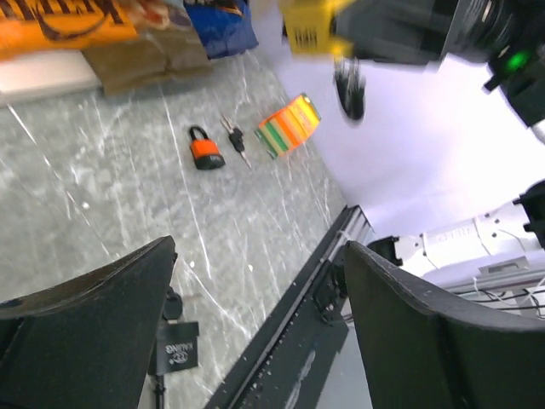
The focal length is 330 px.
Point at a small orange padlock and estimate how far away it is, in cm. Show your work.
Pixel: (207, 157)
Edges: (192, 153), (214, 143)
Apparent span = sqrt((214 - 192)**2 + (153 - 143)**2) = 24 px
Real span ~ 3.7 cm
Depth = focal length * real span / apparent span = 330 * 3.7 / 24 = 50.9 cm
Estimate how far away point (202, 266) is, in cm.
43.5
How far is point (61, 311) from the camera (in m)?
0.070
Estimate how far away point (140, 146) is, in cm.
42.7
